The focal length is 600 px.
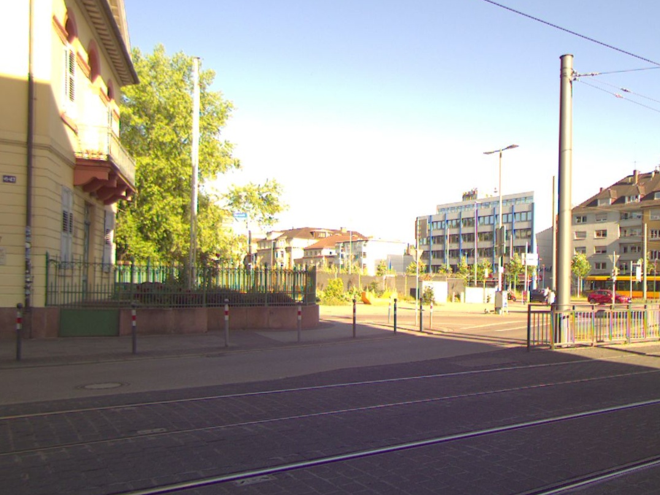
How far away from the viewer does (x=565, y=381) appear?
314 inches

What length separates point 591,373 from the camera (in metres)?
8.85

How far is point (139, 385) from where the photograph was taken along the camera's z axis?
27.3 feet

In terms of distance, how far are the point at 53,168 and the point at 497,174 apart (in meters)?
23.8

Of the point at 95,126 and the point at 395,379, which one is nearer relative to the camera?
the point at 395,379

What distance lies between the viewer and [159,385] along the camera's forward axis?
7.80 meters

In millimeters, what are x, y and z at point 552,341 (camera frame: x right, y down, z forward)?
(5063, 2046, 13250)

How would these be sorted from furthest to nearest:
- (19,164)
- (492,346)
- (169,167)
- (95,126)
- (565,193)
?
(169,167), (95,126), (19,164), (565,193), (492,346)

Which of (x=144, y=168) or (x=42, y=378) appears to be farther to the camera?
(x=144, y=168)

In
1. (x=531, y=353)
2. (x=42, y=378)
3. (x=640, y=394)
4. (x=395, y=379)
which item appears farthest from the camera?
(x=531, y=353)

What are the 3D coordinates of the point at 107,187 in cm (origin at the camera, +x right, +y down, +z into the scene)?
(-707, -182, 2025)

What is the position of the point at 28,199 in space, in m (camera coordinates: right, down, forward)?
(-6.83, -1.03, 14.60)

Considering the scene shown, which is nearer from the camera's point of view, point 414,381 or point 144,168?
point 414,381

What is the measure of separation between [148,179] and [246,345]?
42.4 meters

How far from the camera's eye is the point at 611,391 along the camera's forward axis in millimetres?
7317

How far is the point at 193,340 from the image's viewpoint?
1388 cm

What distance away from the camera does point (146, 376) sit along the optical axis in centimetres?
902

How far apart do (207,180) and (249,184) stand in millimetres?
8079

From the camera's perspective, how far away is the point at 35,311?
14.5 metres

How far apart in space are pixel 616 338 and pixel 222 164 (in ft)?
146

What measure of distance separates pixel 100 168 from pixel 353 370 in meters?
11.2

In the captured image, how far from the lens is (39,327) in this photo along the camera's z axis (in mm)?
14558

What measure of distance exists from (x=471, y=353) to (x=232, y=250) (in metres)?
51.5
